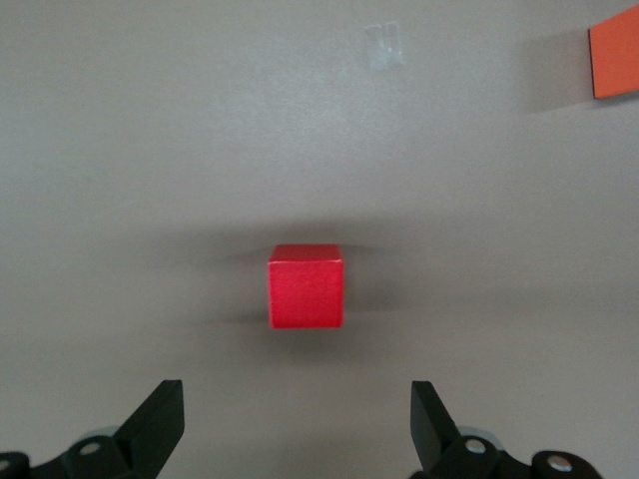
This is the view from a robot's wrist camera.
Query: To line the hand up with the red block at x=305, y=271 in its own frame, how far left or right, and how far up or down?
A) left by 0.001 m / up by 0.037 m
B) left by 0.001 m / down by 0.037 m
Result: A) left by 0.001 m / up by 0.037 m
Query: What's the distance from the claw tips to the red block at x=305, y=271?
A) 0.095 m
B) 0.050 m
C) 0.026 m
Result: A) 0.095 m
